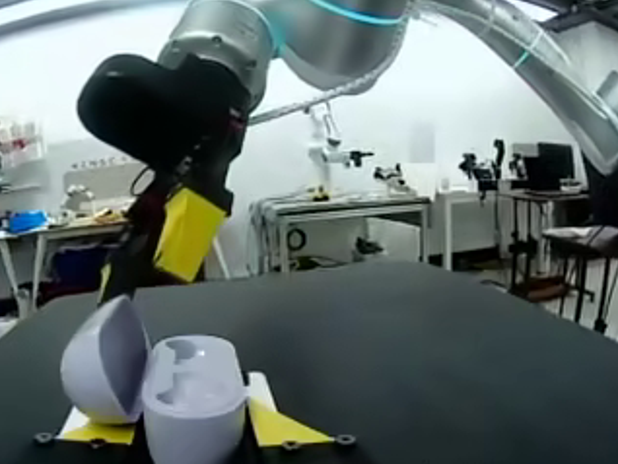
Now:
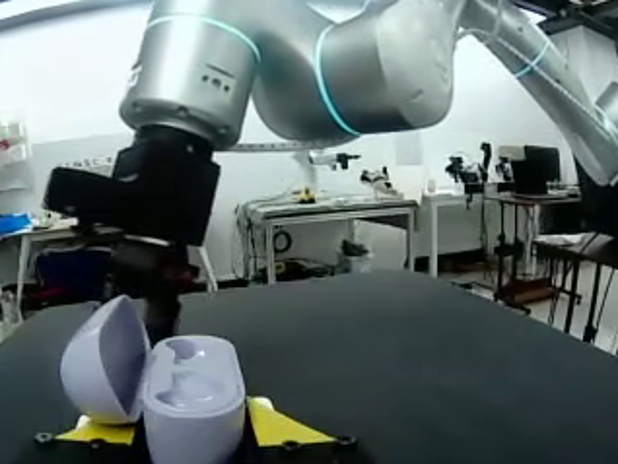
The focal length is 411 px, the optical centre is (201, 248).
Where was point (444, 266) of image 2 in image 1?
[458, 265]
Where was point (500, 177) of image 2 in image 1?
[513, 174]
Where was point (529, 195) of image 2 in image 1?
[542, 191]
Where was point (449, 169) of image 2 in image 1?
[463, 167]
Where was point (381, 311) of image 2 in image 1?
[382, 297]
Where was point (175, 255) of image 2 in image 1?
moved
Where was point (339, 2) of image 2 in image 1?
hidden
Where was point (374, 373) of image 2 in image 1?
[369, 353]
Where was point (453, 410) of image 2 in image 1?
[445, 388]
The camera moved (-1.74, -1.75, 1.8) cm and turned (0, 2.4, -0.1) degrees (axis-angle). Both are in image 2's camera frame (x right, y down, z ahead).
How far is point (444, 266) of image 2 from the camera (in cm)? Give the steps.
In image 1: (458, 265)
Lens distortion: too large to triangulate
Estimated depth ≈ 326.5 cm
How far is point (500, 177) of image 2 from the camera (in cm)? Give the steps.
In image 1: (513, 174)
Lens distortion: too large to triangulate
Estimated depth ≈ 284.8 cm
